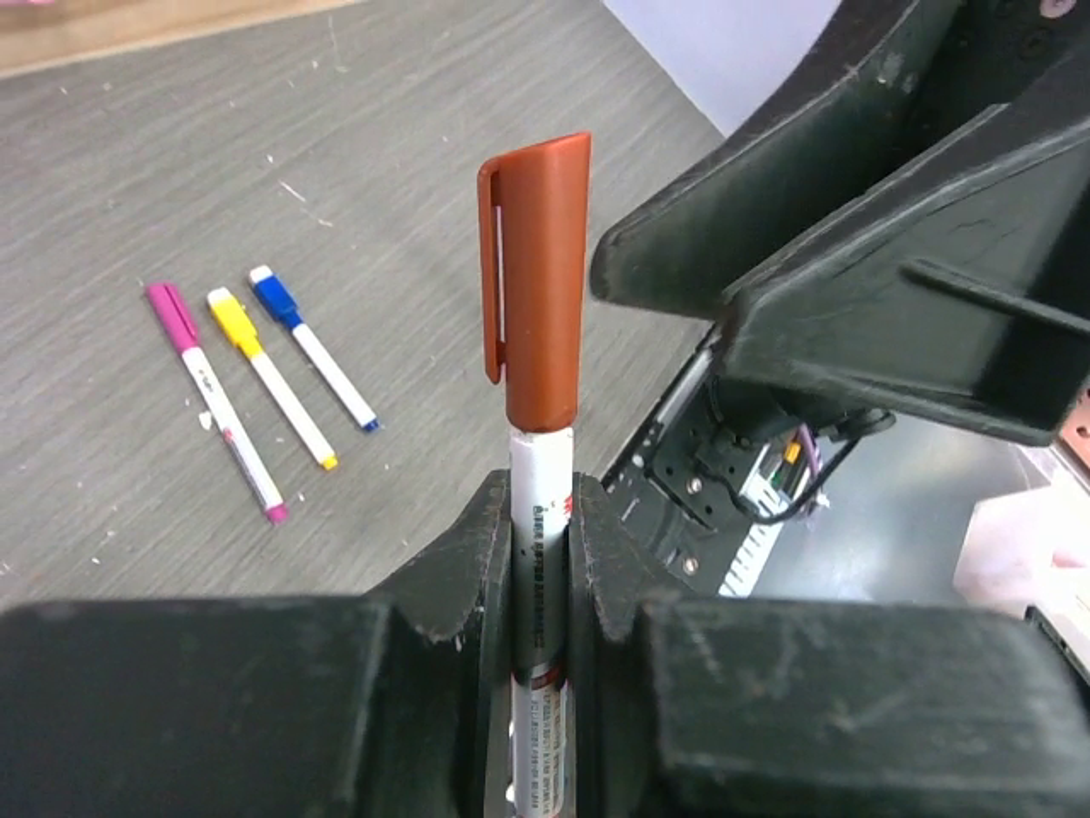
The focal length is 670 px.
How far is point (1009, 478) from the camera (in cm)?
67.0
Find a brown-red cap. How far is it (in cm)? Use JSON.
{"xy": [532, 188], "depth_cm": 8.6}
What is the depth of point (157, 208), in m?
0.37
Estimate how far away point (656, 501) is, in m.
0.46
